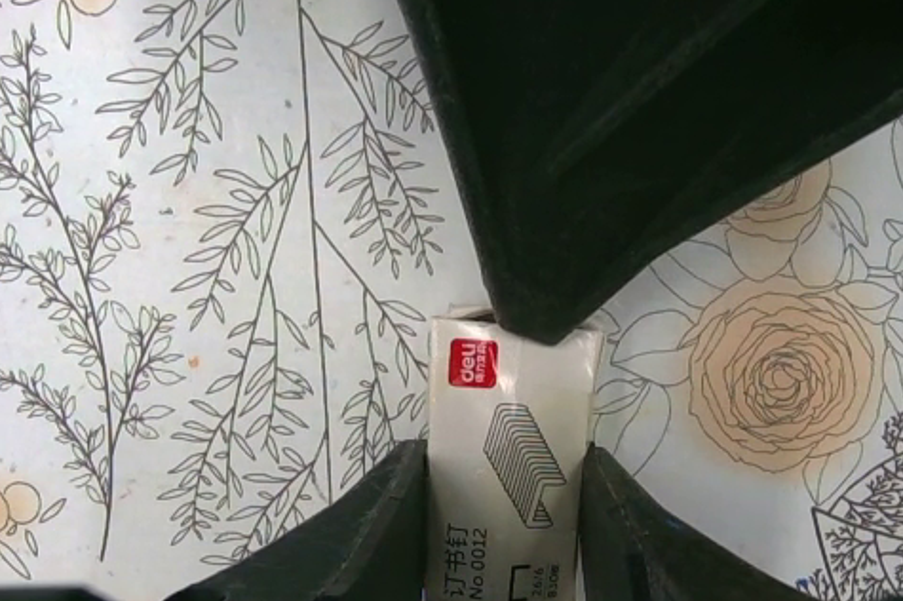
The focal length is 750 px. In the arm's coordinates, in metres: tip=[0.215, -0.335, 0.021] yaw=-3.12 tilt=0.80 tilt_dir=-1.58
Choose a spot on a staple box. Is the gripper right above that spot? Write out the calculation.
Staple box: pixel (510, 480)
Going straight down, the gripper lands at: (504, 460)
Offset right in the image: about 0.001 m
Offset up in the image: about 0.000 m
Image right, in the arm's axes = (cos(yaw), sin(yaw)) = (cos(-3.12), sin(-3.12)) = (-1.000, -0.022)
Image up, in the arm's axes = (-sin(yaw), cos(yaw)) = (0.022, -1.000)
Move = offset right * image right + offset up * image up = 0.001 * (-1.000, -0.022) + 0.000 * (0.022, -1.000) = (-0.001, 0.000) m
Goal = tip + move = (0.215, -0.335) + (-0.001, 0.000) = (0.214, -0.335) m
Distance to move = sqrt((-0.001)^2 + 0.000^2) = 0.001 m
Lined up (within 0.02 m)? 0.001 < 0.02, so yes
